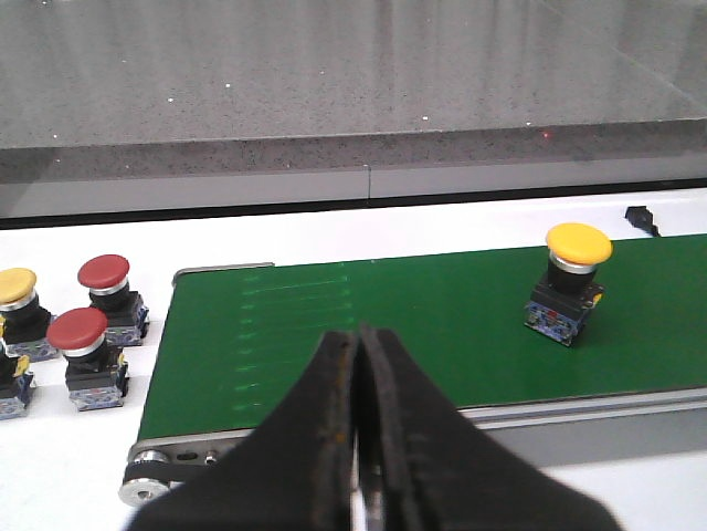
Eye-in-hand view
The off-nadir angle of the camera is 51 deg.
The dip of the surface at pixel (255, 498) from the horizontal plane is 32 deg.
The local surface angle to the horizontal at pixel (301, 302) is 1 deg.
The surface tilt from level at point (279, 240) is 0 deg.
